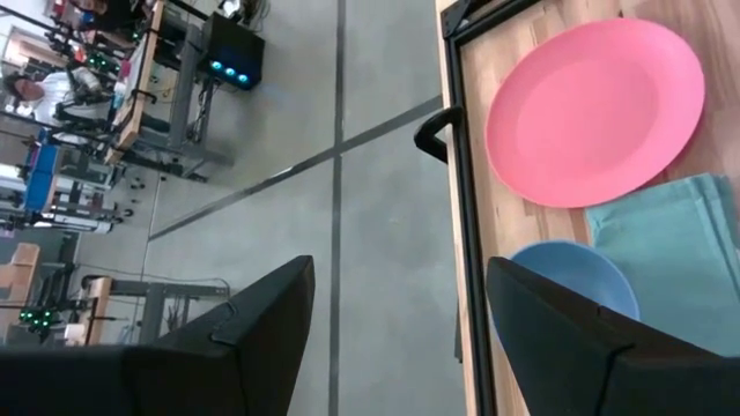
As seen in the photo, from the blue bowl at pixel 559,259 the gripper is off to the left.
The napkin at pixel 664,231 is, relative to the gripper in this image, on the right.
